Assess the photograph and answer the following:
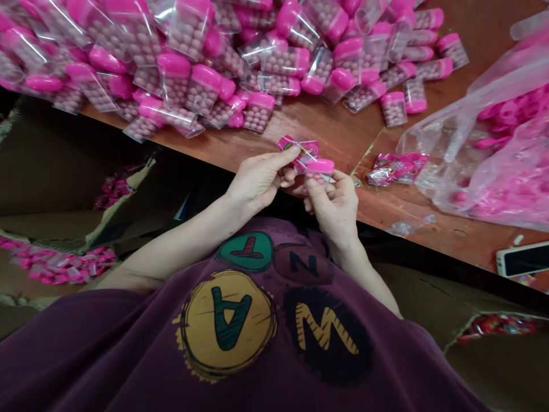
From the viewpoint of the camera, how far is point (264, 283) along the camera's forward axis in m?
0.204

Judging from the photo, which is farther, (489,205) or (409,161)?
(489,205)

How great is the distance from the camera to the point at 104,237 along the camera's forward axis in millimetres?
421

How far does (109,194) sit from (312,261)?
780 mm

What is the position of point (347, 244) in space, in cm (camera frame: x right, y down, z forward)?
(10.2, 7.0, 25.1)

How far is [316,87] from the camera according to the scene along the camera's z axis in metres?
0.283

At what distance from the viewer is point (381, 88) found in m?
0.300

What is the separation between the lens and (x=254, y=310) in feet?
0.550

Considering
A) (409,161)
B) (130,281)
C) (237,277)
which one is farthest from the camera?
(409,161)

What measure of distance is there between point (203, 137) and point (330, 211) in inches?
10.47

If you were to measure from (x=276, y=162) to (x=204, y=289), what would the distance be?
198 mm

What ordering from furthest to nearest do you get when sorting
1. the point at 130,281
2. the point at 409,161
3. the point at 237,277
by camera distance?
the point at 409,161 → the point at 130,281 → the point at 237,277

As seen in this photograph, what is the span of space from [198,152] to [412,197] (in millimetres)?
420

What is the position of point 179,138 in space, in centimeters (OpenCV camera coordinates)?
(-16.0, -15.3, 30.4)

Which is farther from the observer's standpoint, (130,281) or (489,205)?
(489,205)

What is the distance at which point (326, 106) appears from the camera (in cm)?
31.4

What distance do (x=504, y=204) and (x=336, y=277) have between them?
0.381 m

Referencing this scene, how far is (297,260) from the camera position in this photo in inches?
10.64

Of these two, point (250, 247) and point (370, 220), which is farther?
point (370, 220)

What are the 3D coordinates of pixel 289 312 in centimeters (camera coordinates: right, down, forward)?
(1.5, 13.4, 17.5)

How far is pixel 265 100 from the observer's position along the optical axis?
281 mm

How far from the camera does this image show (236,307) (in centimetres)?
16.6

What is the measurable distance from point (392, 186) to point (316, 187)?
0.197 m
